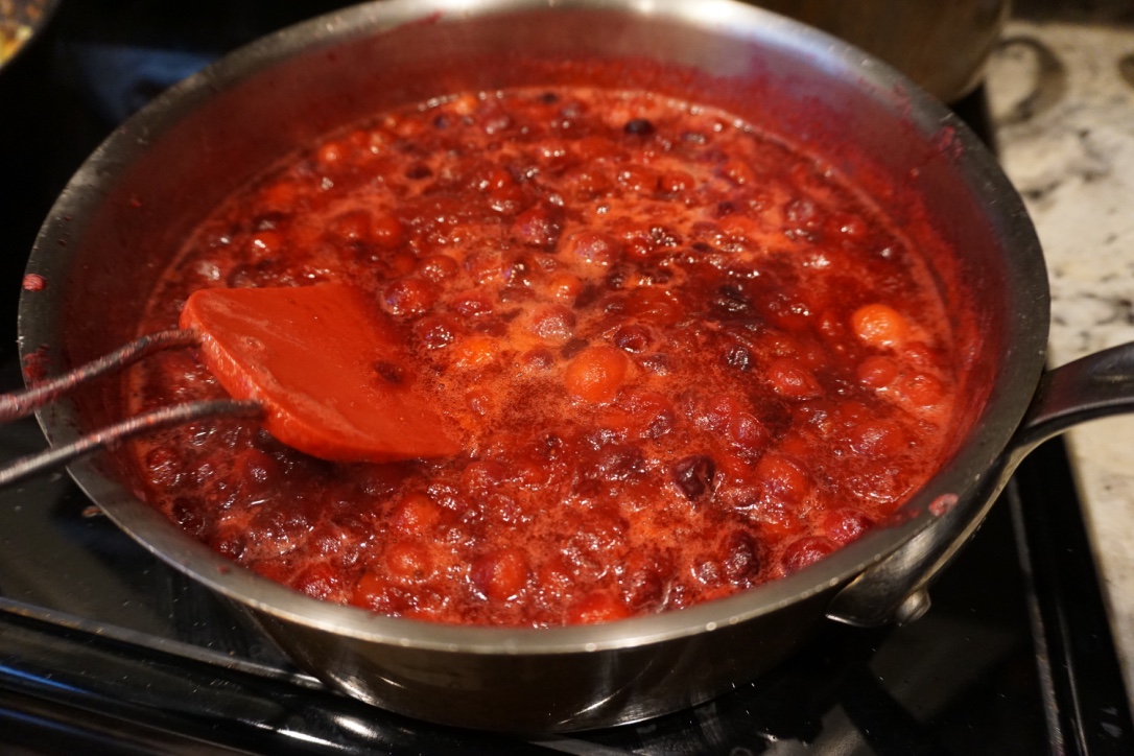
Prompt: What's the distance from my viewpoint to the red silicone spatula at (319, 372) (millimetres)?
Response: 313 mm

